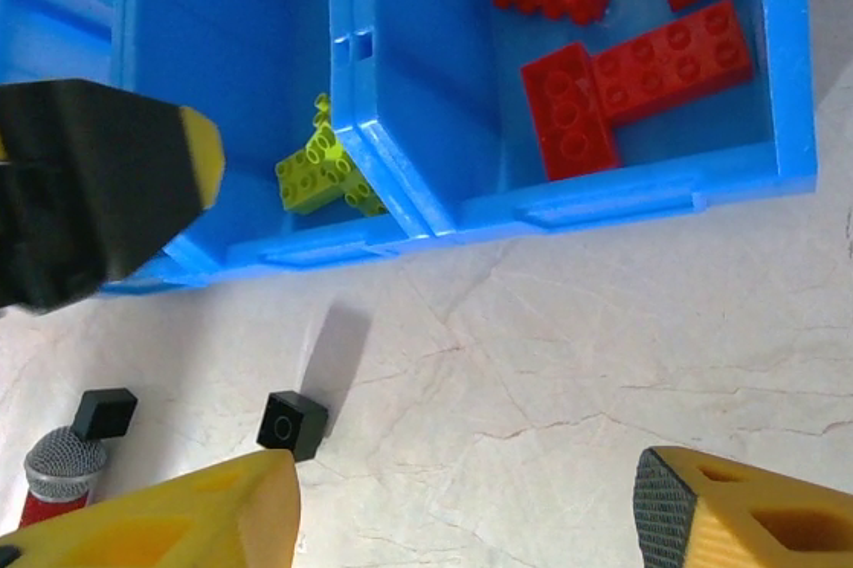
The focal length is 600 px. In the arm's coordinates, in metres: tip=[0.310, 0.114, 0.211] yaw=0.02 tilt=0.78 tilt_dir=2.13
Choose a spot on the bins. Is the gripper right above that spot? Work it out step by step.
Bins: at (244, 86)
Going straight down, the gripper lands at: (673, 406)
Gap right in the picture ≈ -0.231 m
Gap up in the picture ≈ 0.192 m
Picture right, in the arm's axes = (cos(yaw), sin(yaw)) = (cos(0.02), sin(0.02)) = (1.000, 0.020)
Picture up, in the arm's axes = (-sin(yaw), cos(yaw)) = (-0.020, 1.000)
Move = gap right × picture right + gap up × picture up = -0.231 × (1.000, 0.020) + 0.192 × (-0.020, 1.000) = (-0.235, 0.187) m
Target = tip + move = (0.310, 0.114) + (-0.235, 0.187) = (0.075, 0.301) m
Distance to move = √((-0.235)² + 0.187²) = 0.300 m
Lined up (within 0.02 m)? 0.300 ≥ 0.02, so no
